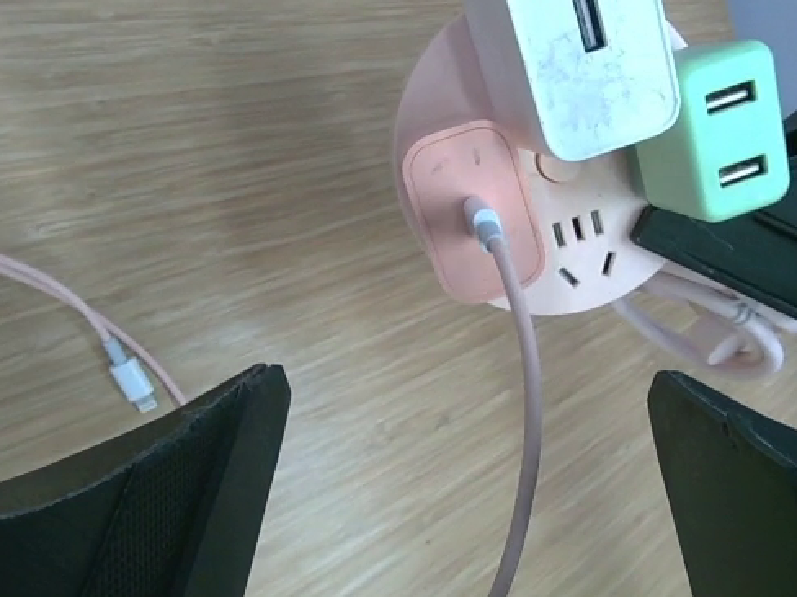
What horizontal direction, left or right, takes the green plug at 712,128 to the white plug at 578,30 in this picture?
left
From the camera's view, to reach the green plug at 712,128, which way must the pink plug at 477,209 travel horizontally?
right
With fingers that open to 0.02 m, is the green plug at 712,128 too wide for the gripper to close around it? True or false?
true
